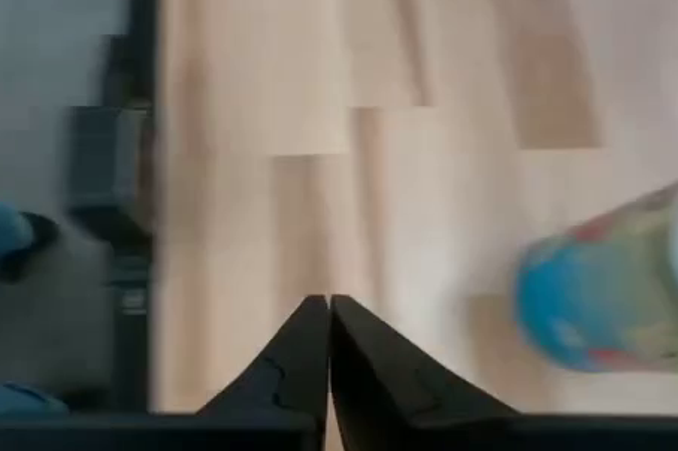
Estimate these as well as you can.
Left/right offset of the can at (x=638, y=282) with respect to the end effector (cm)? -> 10.4 centimeters to the right
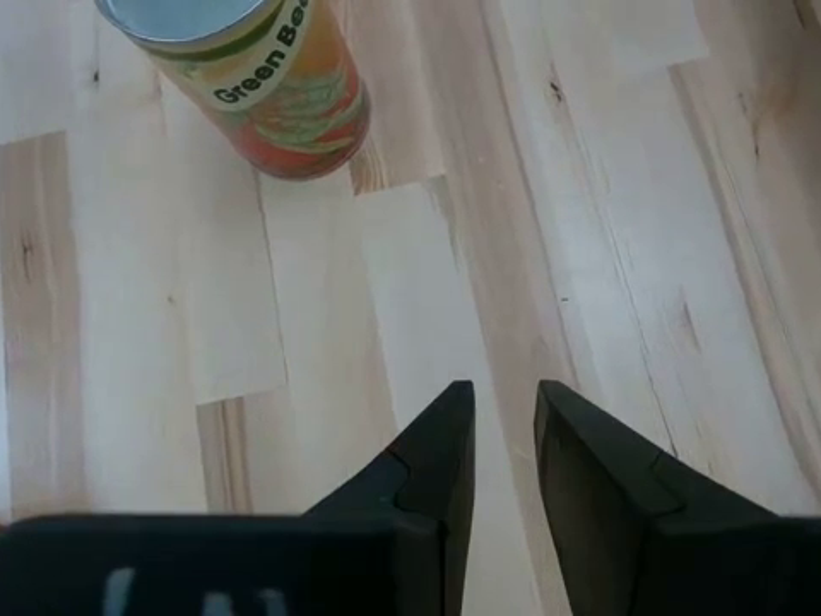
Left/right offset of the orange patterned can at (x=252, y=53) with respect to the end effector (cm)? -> 7.6 centimeters to the left
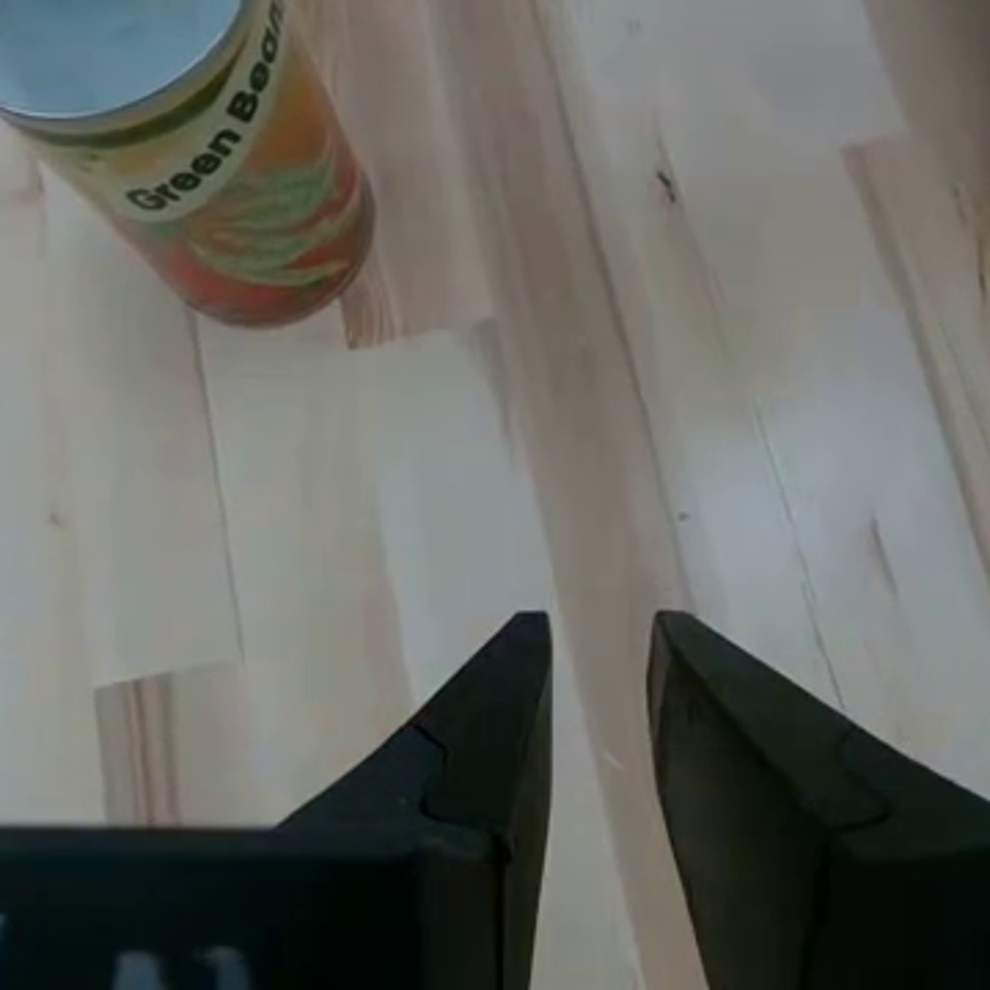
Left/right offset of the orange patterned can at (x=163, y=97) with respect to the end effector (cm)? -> 7.9 centimeters to the left
